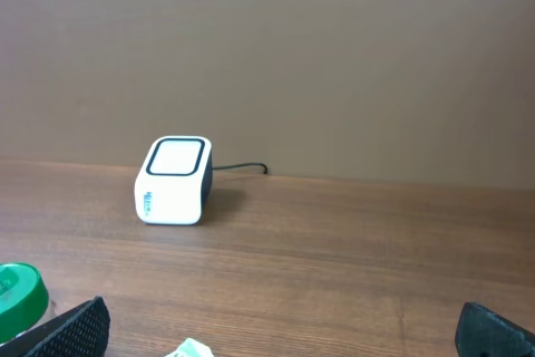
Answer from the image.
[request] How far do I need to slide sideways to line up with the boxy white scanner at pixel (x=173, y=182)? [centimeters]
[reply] 14.8 centimeters to the left, roughly.
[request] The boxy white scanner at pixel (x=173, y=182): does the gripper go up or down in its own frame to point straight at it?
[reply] Move the gripper down.
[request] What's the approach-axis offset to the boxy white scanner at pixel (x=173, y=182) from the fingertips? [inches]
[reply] About 14.3 inches along the axis.
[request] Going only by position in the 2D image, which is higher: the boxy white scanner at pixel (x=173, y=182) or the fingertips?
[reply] The boxy white scanner at pixel (x=173, y=182) is higher in the 2D image.
